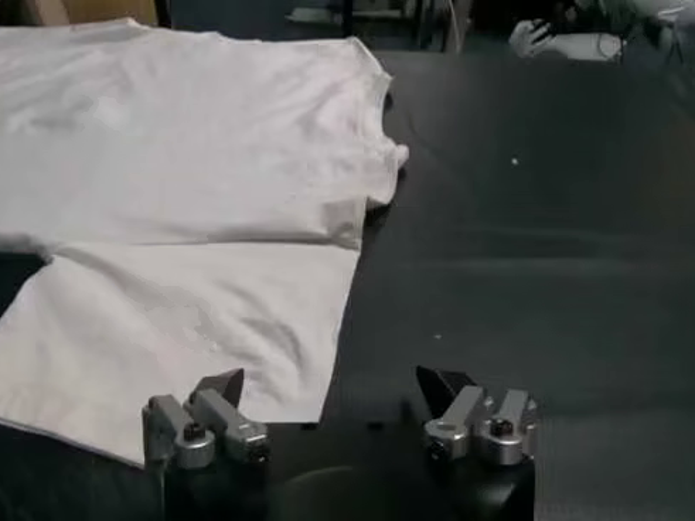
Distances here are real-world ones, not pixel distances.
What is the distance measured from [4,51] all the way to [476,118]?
22.09 inches

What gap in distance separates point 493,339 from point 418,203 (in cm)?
13.0

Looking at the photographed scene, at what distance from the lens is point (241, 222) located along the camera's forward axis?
32.1cm

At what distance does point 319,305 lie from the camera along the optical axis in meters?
0.28

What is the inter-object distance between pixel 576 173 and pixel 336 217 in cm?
21.9

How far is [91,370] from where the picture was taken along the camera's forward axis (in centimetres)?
23.1

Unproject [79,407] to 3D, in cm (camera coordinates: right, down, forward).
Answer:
(-13.2, 7.2, 21.7)

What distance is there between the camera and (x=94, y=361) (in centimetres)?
23.5

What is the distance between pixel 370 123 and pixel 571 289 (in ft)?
0.76

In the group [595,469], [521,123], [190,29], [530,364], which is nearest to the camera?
[595,469]

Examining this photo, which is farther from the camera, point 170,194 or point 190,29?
point 190,29

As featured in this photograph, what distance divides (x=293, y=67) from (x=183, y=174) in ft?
0.78

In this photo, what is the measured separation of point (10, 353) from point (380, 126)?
1.123 ft

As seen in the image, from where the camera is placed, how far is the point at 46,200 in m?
0.33

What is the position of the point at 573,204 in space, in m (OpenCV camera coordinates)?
(0.173, -0.043, 0.373)

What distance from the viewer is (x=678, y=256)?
1.099 feet

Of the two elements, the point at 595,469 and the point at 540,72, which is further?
the point at 540,72

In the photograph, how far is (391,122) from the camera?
45.6cm

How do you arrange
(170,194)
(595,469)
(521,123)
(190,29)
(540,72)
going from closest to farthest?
1. (595,469)
2. (170,194)
3. (521,123)
4. (540,72)
5. (190,29)

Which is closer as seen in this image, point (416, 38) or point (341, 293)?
point (341, 293)

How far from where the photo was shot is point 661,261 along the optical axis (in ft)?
1.09

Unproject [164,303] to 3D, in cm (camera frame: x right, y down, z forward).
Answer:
(-10.8, 2.5, 26.6)

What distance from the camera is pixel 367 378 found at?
0.803 ft
